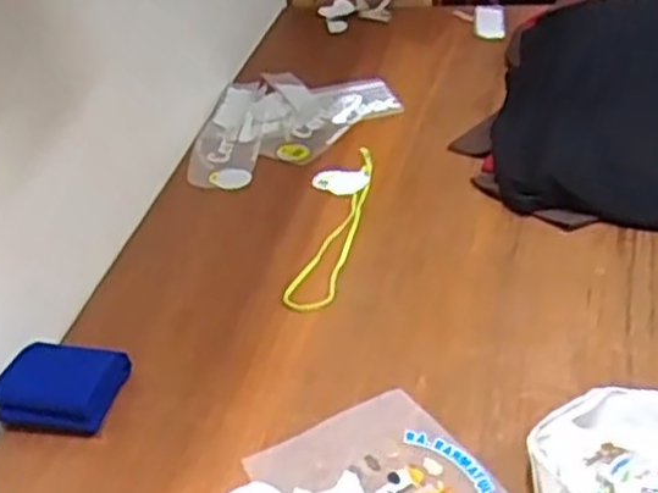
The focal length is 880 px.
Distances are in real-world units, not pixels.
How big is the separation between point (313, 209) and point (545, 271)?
1.067 feet

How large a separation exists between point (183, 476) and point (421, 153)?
2.071 ft

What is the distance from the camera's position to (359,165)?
125.9 cm

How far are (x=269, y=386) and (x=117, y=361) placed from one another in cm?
16.7

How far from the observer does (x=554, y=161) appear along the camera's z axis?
1.152 metres

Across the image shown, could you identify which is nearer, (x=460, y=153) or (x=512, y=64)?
(x=460, y=153)

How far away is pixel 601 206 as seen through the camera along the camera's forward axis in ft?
3.749

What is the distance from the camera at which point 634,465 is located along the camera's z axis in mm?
789

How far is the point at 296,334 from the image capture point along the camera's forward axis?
985mm

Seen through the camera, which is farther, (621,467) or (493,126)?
(493,126)

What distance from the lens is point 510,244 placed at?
1092 mm

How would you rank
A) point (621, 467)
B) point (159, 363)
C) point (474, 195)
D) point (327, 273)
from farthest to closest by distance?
point (474, 195), point (327, 273), point (159, 363), point (621, 467)

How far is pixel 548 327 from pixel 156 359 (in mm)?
437

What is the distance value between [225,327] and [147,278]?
14.0 centimetres

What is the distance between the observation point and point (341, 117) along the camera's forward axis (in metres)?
1.398

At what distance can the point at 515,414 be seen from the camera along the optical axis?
2.878ft

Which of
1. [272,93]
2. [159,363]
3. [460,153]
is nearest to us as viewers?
[159,363]

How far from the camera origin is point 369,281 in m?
1.039

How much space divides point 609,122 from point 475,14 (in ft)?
1.809

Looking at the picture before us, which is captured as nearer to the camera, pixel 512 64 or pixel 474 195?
pixel 474 195

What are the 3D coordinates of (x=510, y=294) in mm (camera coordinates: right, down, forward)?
(210, 56, 1026)

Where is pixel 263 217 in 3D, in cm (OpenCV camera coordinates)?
(-9.0, -3.9, 119.2)

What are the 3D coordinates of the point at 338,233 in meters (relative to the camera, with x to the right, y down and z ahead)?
(0.012, -0.017, 1.135)
